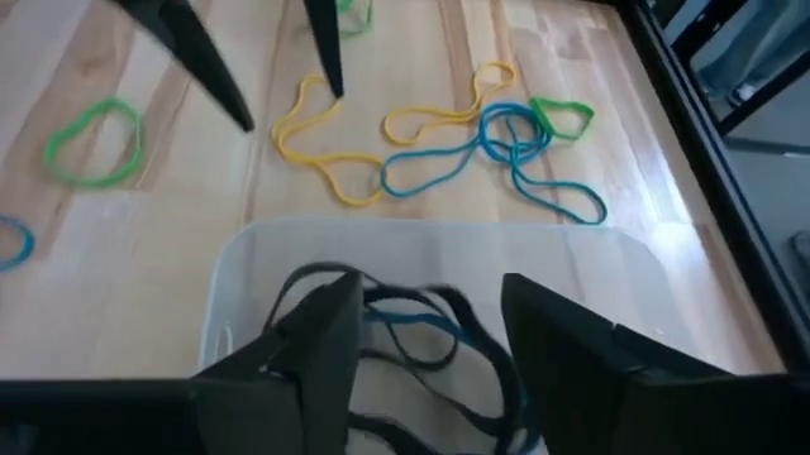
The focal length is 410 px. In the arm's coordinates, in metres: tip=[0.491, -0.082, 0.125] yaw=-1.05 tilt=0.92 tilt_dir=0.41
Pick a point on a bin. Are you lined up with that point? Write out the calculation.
Bin: pixel (418, 228)
Where the gripper would land if lowered vertically: (383, 388)
Gap right in the picture ≈ 0.020 m
Gap up in the picture ≈ 0.101 m
Picture right, in the arm's axes = (cos(yaw), sin(yaw)) = (cos(-1.05), sin(-1.05)) = (0.498, -0.867)
Picture up, in the arm's axes = (-sin(yaw), cos(yaw)) = (0.867, 0.498)
Move = gap right × picture right + gap up × picture up = 0.020 × (0.498, -0.867) + 0.101 × (0.867, 0.498) = (0.098, 0.033) m
Target = tip + move = (0.491, -0.082) + (0.098, 0.033) = (0.589, -0.049) m
Distance to move = √(0.098² + 0.033²) = 0.103 m
Lined up (within 0.02 m)? 0.103 ≥ 0.02, so no
